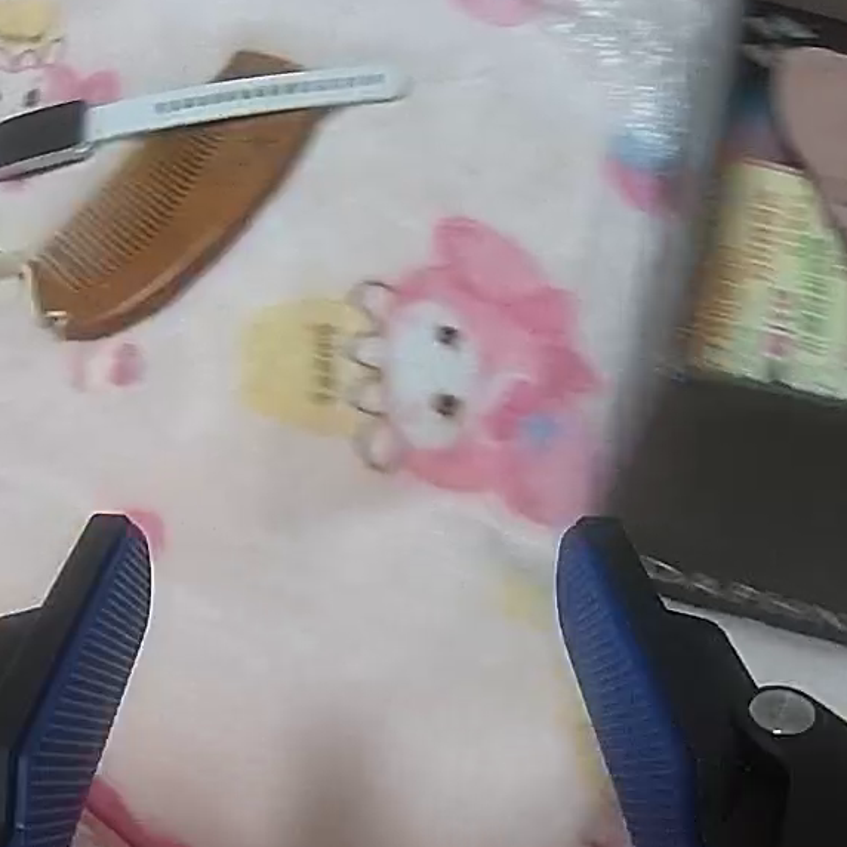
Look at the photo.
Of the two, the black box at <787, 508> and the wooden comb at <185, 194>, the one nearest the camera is the black box.
